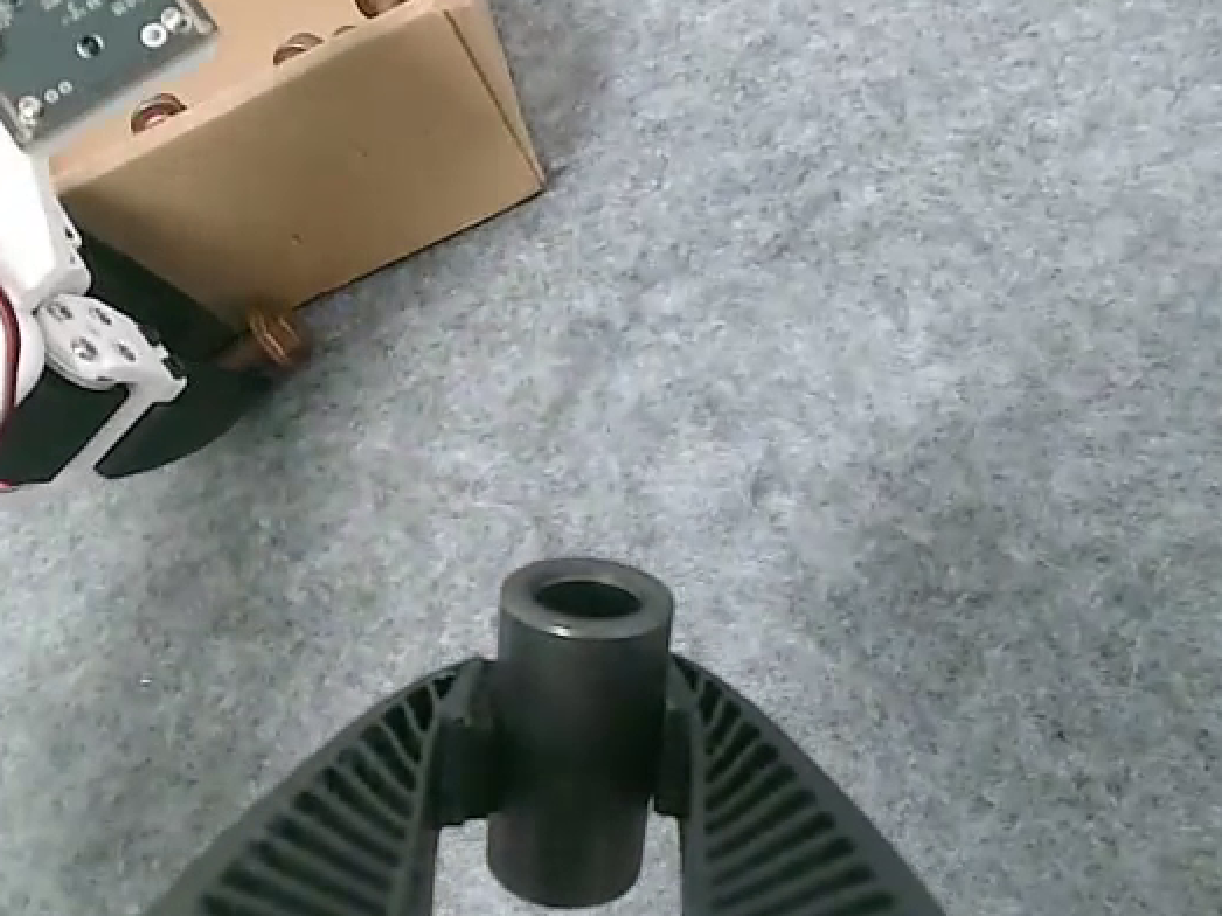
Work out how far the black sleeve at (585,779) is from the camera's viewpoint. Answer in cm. 11.9 centimeters.
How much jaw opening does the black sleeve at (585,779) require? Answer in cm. 1.9 centimeters.
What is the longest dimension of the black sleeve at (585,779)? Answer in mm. 42 millimeters.
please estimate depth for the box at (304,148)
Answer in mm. 266 millimeters.
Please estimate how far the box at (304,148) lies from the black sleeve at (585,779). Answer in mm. 206 millimeters.
